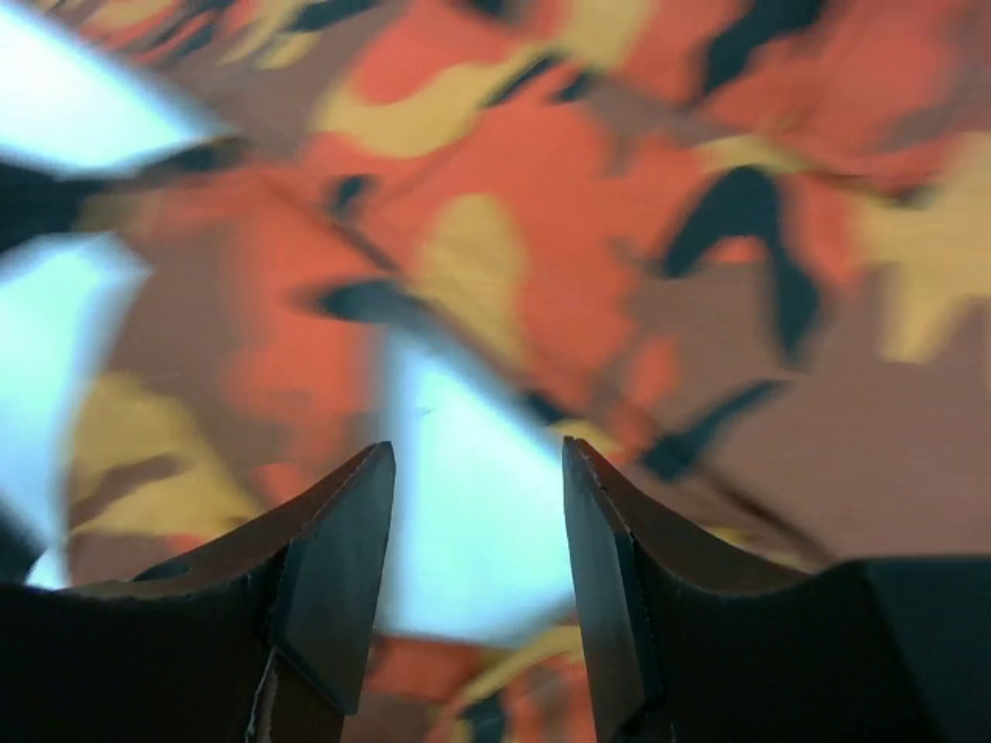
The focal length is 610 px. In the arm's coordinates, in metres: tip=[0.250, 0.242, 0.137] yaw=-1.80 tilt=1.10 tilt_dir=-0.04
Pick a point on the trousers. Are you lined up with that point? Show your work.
Trousers: pixel (620, 186)
Where the gripper would land if lowered straight down: (575, 470)
Error right in the picture ≈ 0.024 m
Error up in the picture ≈ 0.114 m
Picture right, in the arm's axes = (cos(yaw), sin(yaw)) = (cos(-1.80), sin(-1.80)) = (-0.227, -0.974)
Picture up, in the arm's axes = (-sin(yaw), cos(yaw)) = (0.974, -0.227)
Move = error right * picture right + error up * picture up = 0.024 * (-0.227, -0.974) + 0.114 * (0.974, -0.227) = (0.106, -0.049) m
Target = tip + move = (0.250, 0.242) + (0.106, -0.049) = (0.356, 0.193) m
Length of the move = sqrt(0.106^2 + (-0.049)^2) = 0.117 m
Lined up (within 0.02 m)? 0.117 >= 0.02, so no
